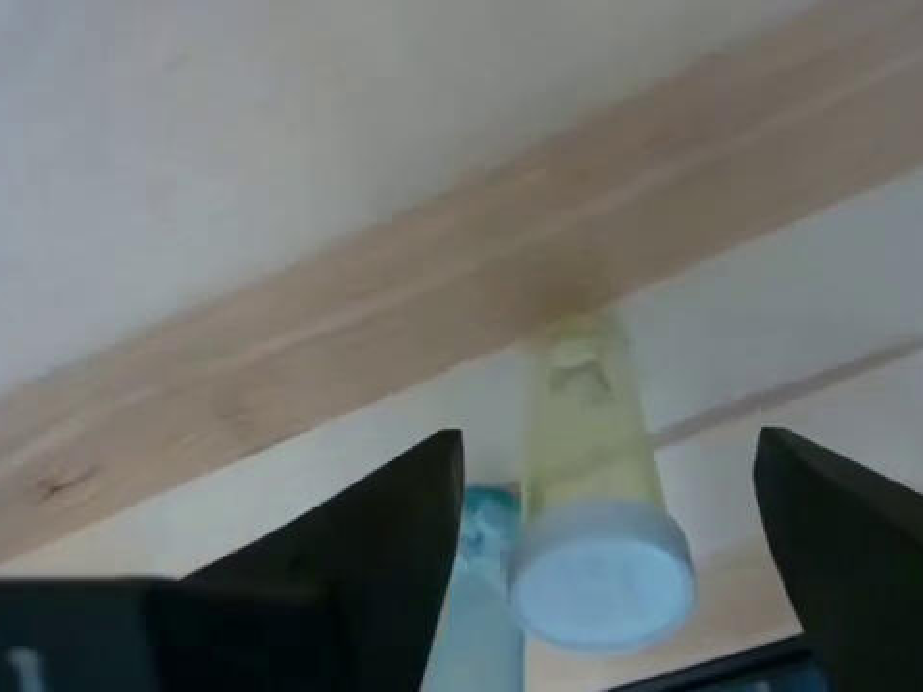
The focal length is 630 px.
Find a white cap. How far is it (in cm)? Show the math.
Pixel: (598, 560)
Opposite edges: (508, 576), (693, 576)
Size in pixels = 693 - 508 = 185 px
Physical size ≈ 2.5 cm
Depth = focal length × physical size / size in pixels = 630 × 2.5 / 185 = 8.5 cm
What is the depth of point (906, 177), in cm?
11.7
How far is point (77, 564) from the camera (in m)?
0.17
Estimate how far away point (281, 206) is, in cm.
11.3
